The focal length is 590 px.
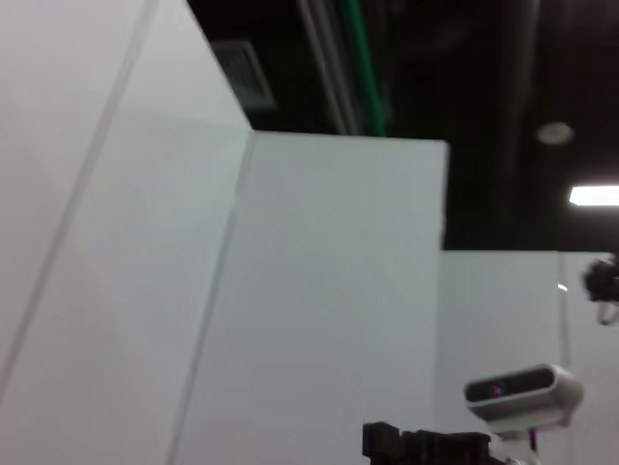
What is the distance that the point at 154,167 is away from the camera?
0.85m

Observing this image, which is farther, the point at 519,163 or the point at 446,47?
the point at 519,163

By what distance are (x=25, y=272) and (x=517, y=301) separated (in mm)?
1275

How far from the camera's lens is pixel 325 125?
3736 millimetres

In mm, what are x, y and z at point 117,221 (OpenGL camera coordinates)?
(-241, 18, -768)

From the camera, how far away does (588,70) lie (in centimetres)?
344.1

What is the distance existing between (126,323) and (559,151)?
4123 mm

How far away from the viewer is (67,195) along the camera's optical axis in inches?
26.67

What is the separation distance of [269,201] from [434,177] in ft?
1.04

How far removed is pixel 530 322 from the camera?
1.52m

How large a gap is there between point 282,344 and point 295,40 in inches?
95.13

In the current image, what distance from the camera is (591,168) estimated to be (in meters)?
4.43

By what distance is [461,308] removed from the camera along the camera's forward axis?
5.180 feet

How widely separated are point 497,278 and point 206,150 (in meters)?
0.94

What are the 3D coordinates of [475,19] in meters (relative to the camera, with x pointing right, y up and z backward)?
(0.882, 1.104, -3.044)

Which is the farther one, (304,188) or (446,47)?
(446,47)

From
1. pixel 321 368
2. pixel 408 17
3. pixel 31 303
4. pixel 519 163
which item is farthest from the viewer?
pixel 519 163

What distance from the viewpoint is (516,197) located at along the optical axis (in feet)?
15.28

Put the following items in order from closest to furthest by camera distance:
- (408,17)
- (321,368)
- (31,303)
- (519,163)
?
1. (31,303)
2. (321,368)
3. (408,17)
4. (519,163)

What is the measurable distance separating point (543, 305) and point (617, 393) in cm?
26.4

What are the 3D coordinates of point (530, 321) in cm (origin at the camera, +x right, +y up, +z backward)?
(58.3, -22.0, -152.3)

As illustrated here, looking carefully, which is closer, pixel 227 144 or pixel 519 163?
pixel 227 144

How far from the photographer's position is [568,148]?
423.2 centimetres
